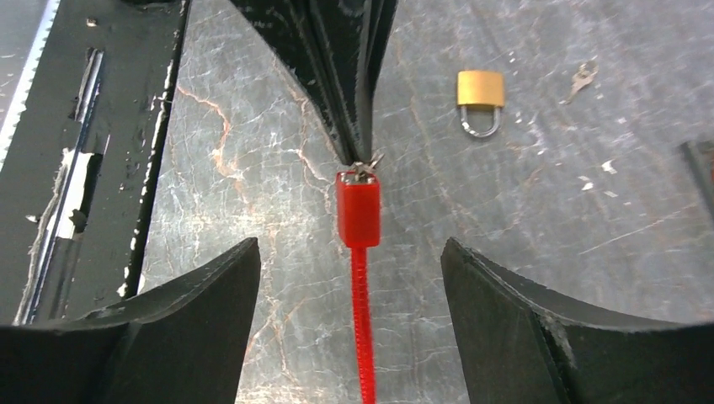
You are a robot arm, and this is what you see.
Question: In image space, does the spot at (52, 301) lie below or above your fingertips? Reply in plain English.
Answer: In the frame, the spot at (52, 301) is below the fingertips.

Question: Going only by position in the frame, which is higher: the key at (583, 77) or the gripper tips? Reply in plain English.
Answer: The key at (583, 77) is higher in the frame.

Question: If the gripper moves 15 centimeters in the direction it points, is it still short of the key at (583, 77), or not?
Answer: Yes

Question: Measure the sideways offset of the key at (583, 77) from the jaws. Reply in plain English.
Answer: Lining my fingers up with the key at (583, 77) takes a sideways move of 7.7 inches right.

